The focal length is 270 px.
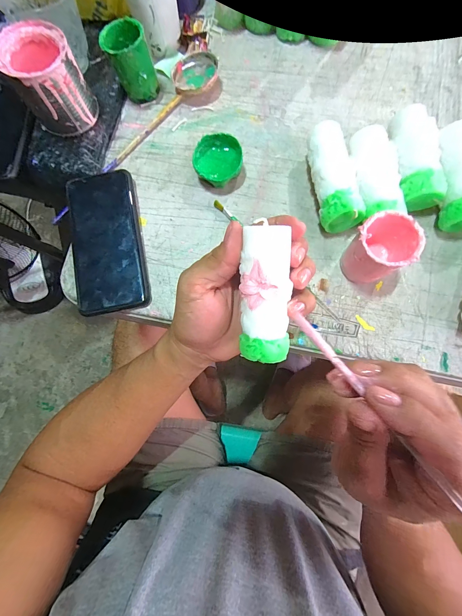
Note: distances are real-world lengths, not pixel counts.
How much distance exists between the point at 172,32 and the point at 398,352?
1.565 feet

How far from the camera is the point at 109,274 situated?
291mm

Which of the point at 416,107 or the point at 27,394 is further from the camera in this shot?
the point at 27,394

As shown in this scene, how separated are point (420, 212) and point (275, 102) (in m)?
0.221

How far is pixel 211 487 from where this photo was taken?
0.335 m

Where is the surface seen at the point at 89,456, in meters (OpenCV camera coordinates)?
(-0.149, 0.156, 0.286)

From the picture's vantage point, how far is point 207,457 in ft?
1.626

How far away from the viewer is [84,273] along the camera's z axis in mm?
291

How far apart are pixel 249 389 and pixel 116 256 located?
794mm

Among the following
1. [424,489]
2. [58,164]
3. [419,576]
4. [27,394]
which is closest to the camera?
[424,489]

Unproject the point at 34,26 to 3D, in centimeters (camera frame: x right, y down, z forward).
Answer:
(-20.5, -29.3, 28.3)

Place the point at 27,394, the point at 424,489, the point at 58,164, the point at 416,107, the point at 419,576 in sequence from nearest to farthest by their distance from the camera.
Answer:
the point at 424,489
the point at 419,576
the point at 416,107
the point at 58,164
the point at 27,394

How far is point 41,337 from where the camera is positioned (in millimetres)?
1082

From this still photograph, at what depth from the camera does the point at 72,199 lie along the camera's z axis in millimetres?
309

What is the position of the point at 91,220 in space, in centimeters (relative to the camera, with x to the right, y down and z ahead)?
(-15.3, -9.6, 29.8)

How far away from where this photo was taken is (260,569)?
9.29 inches

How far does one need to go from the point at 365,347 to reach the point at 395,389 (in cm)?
12.7

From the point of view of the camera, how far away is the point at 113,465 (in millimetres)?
305

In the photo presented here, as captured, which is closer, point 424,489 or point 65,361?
point 424,489

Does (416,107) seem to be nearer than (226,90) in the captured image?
Yes

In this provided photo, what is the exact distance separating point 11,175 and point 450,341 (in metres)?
0.506

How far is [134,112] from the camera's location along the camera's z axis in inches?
13.75

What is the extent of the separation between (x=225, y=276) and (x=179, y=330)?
0.059 metres
